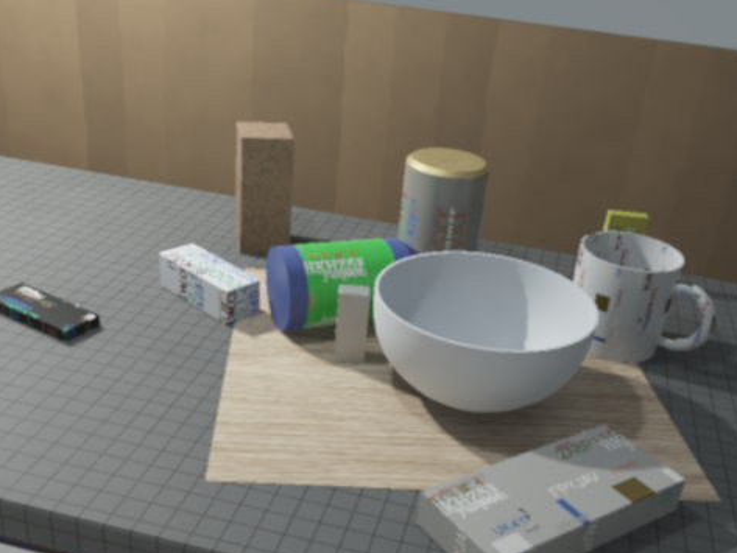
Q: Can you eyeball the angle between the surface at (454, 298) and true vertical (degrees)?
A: 23°.
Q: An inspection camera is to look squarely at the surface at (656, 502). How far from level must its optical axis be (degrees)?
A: 1°.
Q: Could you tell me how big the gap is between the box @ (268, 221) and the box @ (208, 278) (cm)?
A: 6.6 cm.
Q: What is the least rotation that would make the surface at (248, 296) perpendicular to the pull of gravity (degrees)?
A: 90°.
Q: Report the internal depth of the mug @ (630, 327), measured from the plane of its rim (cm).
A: 7.5 cm.
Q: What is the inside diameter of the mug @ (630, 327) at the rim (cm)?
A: 7.8 cm.
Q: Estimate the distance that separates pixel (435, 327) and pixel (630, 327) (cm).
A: 15.3 cm.
